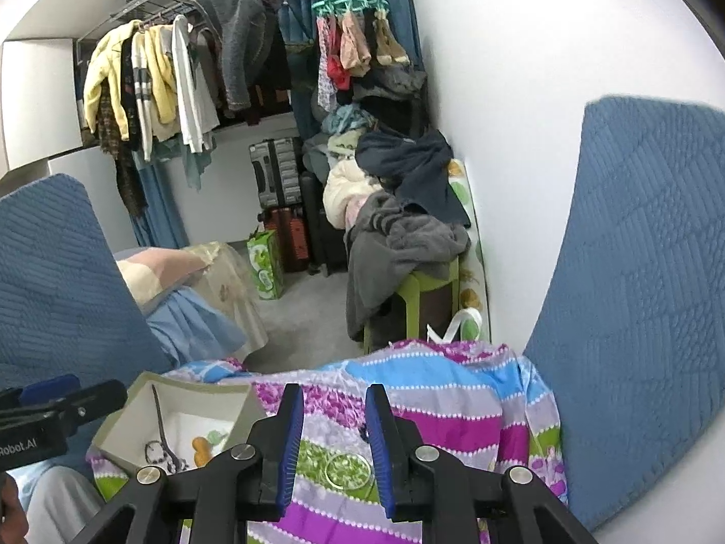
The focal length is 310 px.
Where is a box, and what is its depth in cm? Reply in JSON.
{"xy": [263, 244], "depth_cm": 157.5}
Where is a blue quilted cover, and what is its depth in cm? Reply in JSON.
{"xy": [96, 330], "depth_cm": 45.3}
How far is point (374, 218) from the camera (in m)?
0.899
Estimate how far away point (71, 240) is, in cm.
40.3
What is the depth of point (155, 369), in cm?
59.0
